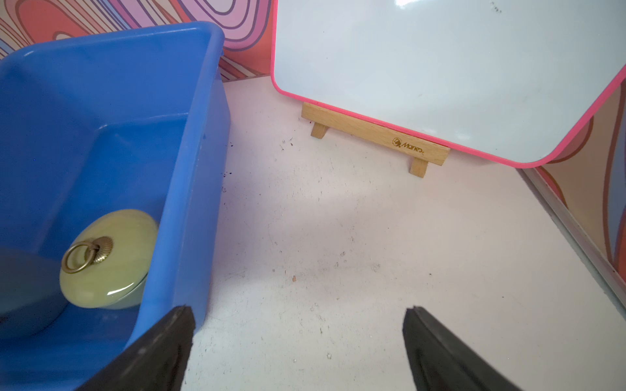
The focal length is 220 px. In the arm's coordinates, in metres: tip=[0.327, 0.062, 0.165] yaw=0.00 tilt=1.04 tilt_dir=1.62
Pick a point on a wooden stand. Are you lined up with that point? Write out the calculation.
Wooden stand: pixel (424, 151)
Where the gripper would land if lowered vertically: (313, 335)
Gap right in the picture ≈ 0.137 m
Gap up in the picture ≈ 0.176 m
Picture right, in the arm's axes = (cos(yaw), sin(yaw)) = (cos(0.00), sin(0.00)) = (1.000, 0.000)
Picture up, in the arm's axes = (-sin(yaw), cos(yaw)) = (0.000, 1.000)
Move = gap right · picture right + gap up · picture up = 0.137 · (1.000, 0.000) + 0.176 · (0.000, 1.000) = (0.137, 0.176) m
New position = tip + move = (0.327, 0.062) + (0.137, 0.176) = (0.464, 0.238) m
Distance to move = √(0.137² + 0.176²) = 0.223 m
Lined up (within 0.02 m)? 0.223 ≥ 0.02, so no
